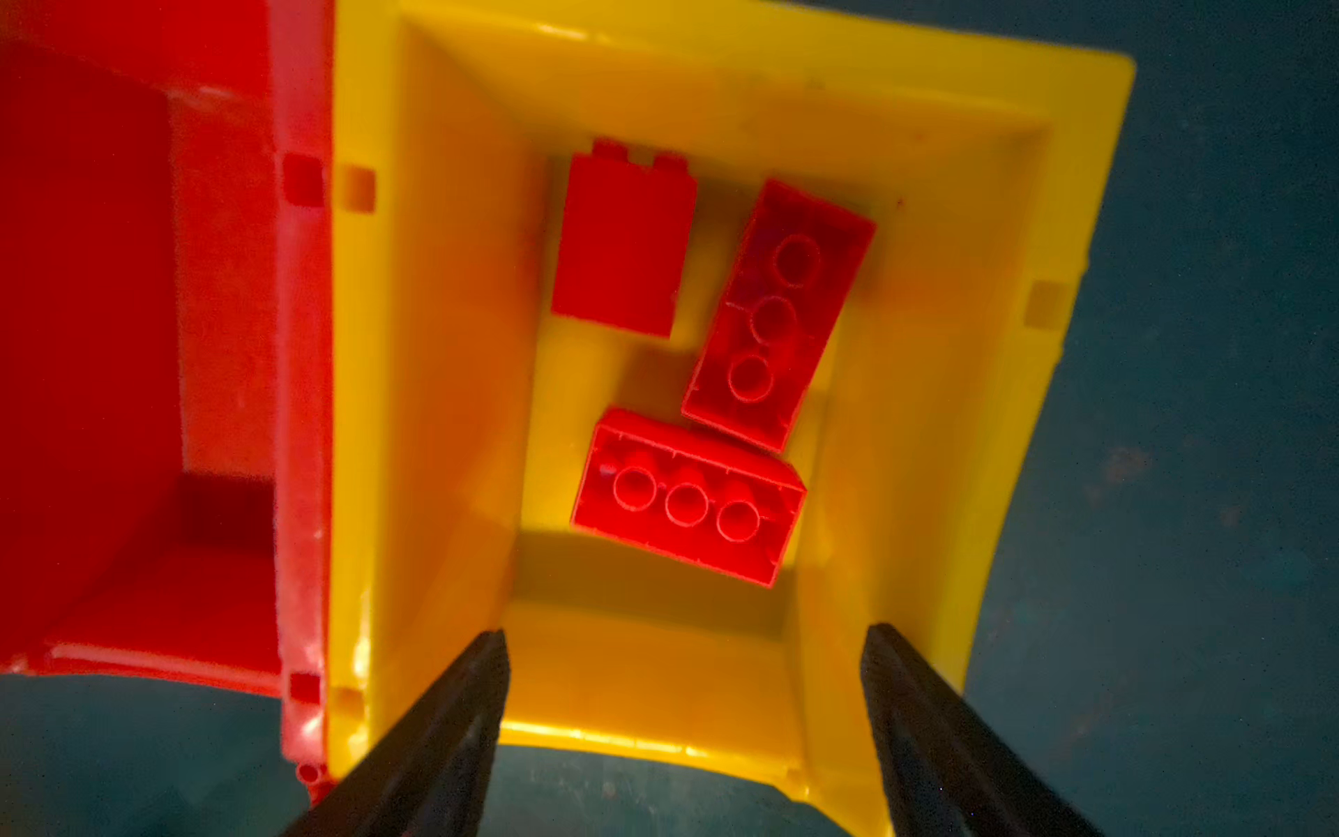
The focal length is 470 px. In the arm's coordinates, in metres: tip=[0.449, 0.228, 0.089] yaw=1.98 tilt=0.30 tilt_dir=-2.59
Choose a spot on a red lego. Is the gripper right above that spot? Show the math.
Red lego: at (694, 498)
Going straight down, the gripper lands at: (670, 555)
Gap right in the picture ≈ 0.007 m
Gap up in the picture ≈ 0.016 m
Picture right, in the arm's axes = (cos(yaw), sin(yaw)) = (cos(1.98), sin(1.98)) = (-0.398, 0.917)
Picture up, in the arm's axes = (-sin(yaw), cos(yaw)) = (-0.917, -0.398)
Move = gap right × picture right + gap up × picture up = 0.007 × (-0.398, 0.917) + 0.016 × (-0.917, -0.398) = (-0.017, 0.000) m
Goal = tip + move = (0.449, 0.228) + (-0.017, 0.000) = (0.432, 0.228) m
Length of the move = √((-0.017)² + 0.000²) = 0.017 m
Lined up (within 0.02 m)? 0.017 < 0.02, so yes
